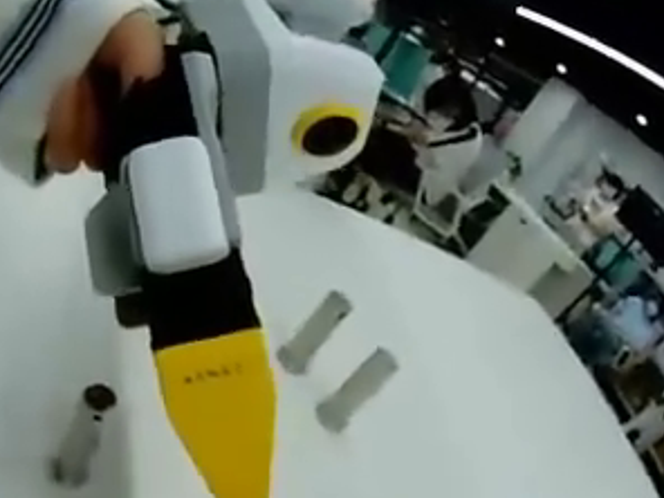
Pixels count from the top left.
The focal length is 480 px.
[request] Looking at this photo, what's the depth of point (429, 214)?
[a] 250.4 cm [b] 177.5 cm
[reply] a
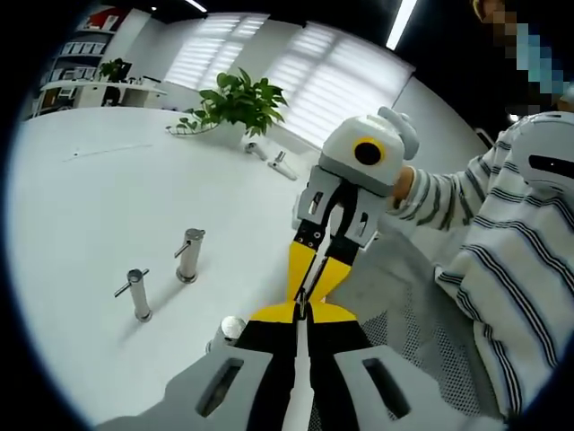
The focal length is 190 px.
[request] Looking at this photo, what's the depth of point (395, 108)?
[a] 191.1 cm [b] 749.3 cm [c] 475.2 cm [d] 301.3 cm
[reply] a
